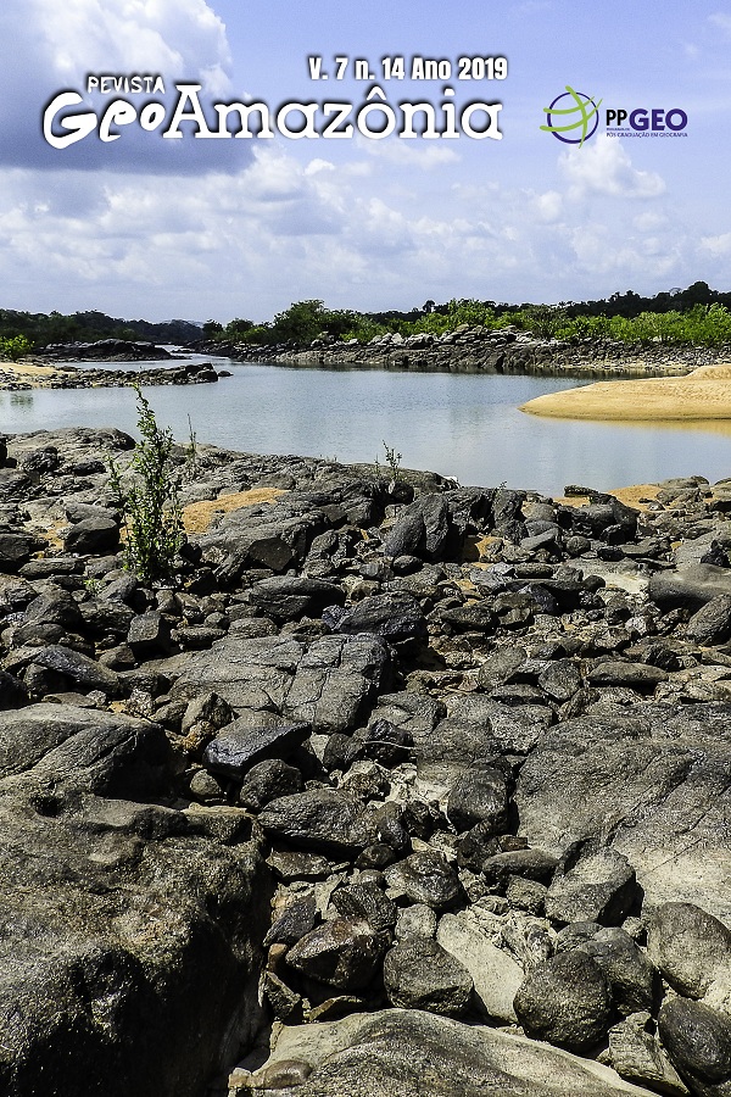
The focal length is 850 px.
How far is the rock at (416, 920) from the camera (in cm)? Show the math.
Opposite edges: (396, 923), (437, 923)
Actual span ~ 25.3 cm
Span in pixels = 437 - 396 = 41 px
Depth = focal length * actual span / span in pixels = 850 * 25.3 / 41 = 524.5 cm
